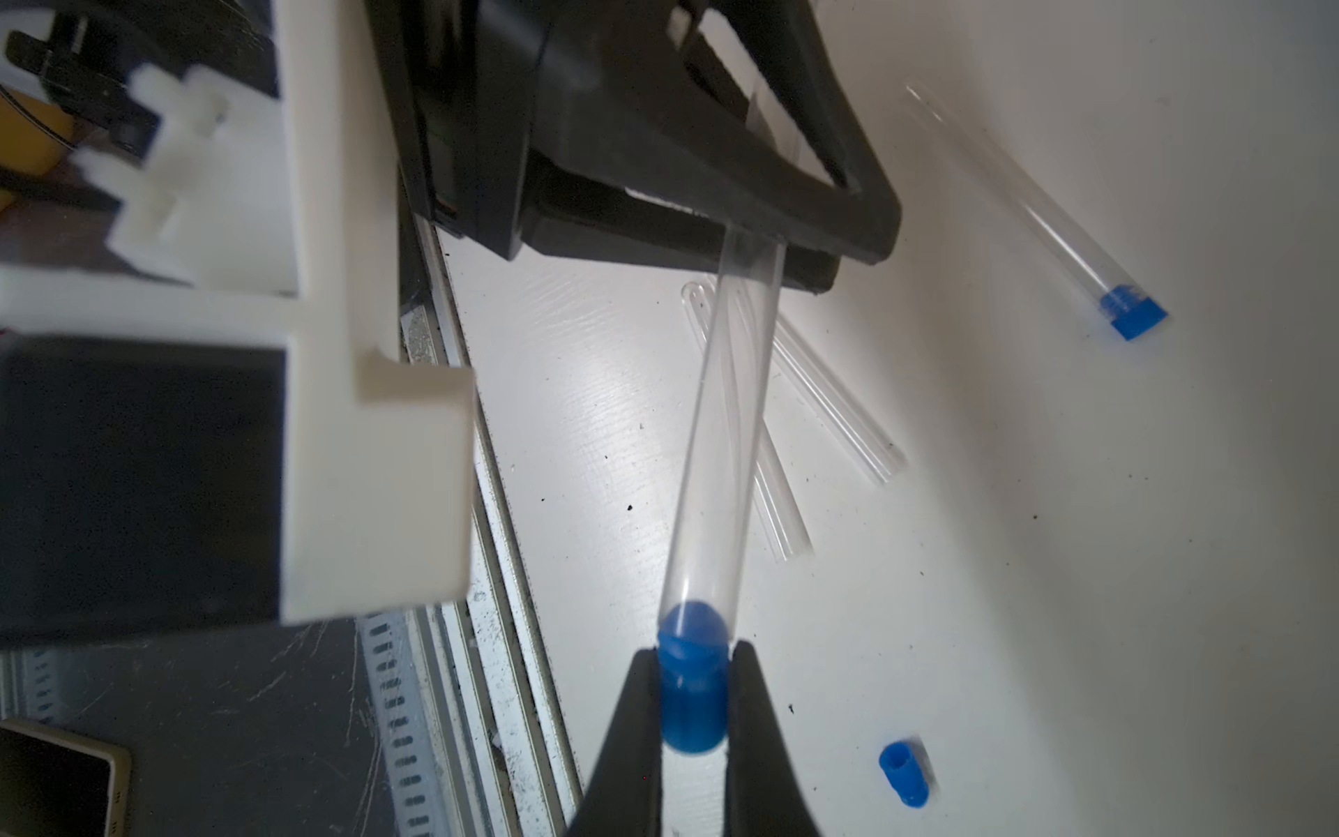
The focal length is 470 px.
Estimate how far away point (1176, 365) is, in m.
0.208
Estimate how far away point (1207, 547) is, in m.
0.200
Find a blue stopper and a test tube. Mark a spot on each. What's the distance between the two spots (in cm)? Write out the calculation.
Blue stopper: at (694, 637), depth ≈ 8.6 cm
Test tube: at (1127, 306), depth ≈ 20.6 cm
Difference in the image plane ≈ 21.0 cm
Depth difference = 20.6 − 8.6 = 12.0 cm
Distance = √(difference in the image plane² + depth difference²) = √(21.0² + 12.0²) = 24.2 cm
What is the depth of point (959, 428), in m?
0.228
